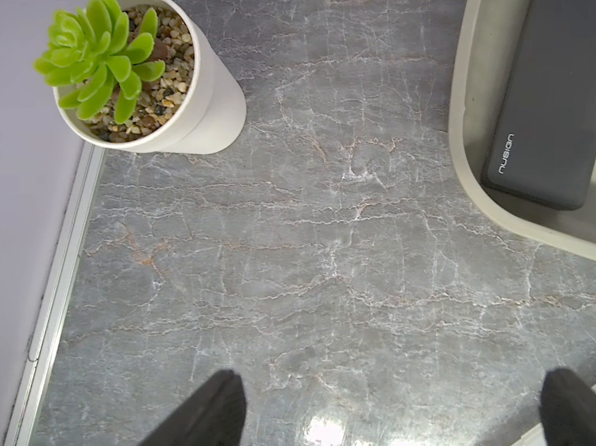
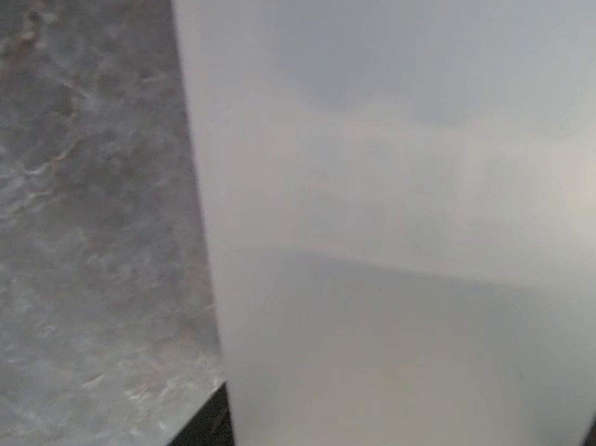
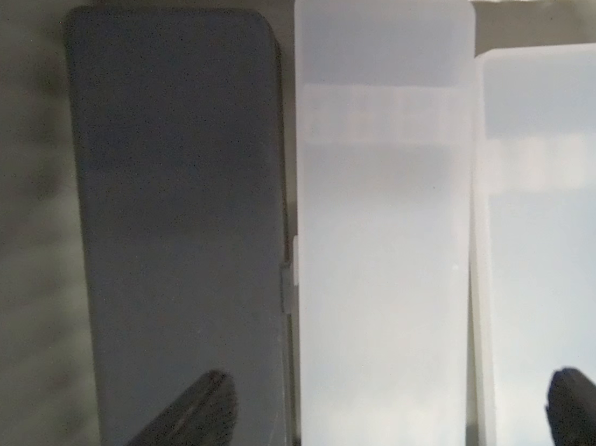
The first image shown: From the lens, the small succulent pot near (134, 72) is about 0.224 m away.
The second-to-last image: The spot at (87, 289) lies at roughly 0.121 m from the camera.
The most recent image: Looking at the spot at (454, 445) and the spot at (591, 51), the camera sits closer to the spot at (591, 51).
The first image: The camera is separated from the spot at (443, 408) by 0.264 m.
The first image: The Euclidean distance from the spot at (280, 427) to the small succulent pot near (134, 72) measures 0.251 m.
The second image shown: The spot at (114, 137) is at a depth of 0.093 m.
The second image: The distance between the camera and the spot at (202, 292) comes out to 0.110 m.
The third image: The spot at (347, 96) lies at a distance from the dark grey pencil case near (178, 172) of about 0.067 m.
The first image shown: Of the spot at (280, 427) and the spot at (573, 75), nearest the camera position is the spot at (573, 75).
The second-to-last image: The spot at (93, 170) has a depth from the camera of 0.100 m.
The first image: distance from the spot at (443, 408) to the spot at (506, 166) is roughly 0.173 m
